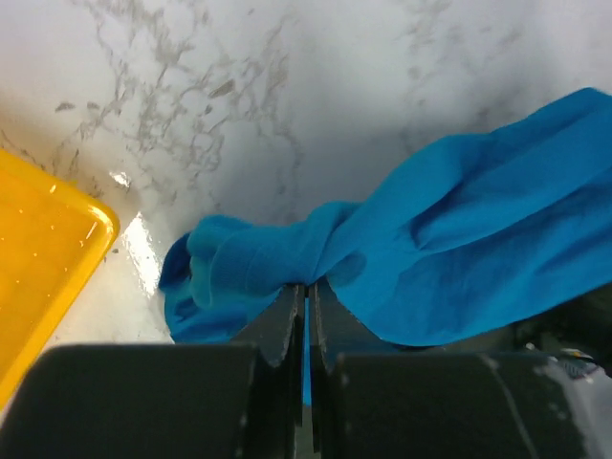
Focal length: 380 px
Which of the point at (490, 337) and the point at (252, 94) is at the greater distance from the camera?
the point at (490, 337)

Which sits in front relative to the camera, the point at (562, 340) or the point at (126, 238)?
the point at (126, 238)

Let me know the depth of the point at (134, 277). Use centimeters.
~34.3 cm

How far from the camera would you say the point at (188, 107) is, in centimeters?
~32.7 cm

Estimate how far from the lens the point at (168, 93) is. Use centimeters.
~32.0 cm

